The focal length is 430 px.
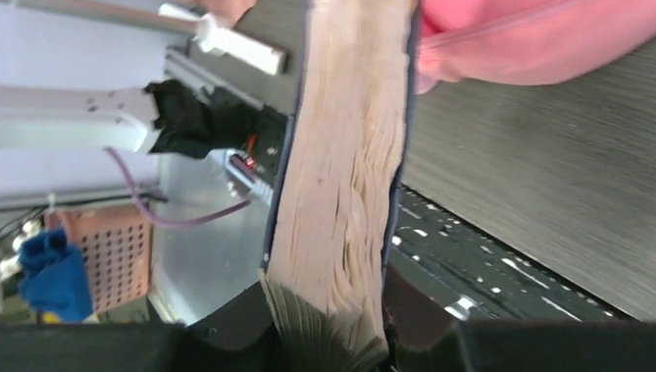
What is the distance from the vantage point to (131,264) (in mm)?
969

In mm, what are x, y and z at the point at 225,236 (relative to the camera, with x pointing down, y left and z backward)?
(85, 173, -724)

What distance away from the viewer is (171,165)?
86.3cm

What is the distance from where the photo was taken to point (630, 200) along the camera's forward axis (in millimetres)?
280

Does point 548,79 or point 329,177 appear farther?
point 548,79

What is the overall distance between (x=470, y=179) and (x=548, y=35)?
0.134 metres

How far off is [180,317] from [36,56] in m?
0.793

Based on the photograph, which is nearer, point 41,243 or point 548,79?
point 548,79

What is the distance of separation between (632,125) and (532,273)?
133 millimetres

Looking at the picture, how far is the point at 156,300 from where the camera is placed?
1.025 m

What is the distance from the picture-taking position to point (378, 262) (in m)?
0.085

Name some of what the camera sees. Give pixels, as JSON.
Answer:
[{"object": "bag", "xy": [570, 10]}]

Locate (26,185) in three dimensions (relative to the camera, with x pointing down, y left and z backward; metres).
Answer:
(-0.002, 0.527, -0.756)

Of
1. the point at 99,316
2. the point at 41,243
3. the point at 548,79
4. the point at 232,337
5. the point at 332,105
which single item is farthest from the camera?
the point at 99,316

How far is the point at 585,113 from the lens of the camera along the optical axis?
11.61 inches

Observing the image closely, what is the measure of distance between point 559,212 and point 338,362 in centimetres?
29.1

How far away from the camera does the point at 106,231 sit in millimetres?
887

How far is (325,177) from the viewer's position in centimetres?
8.8
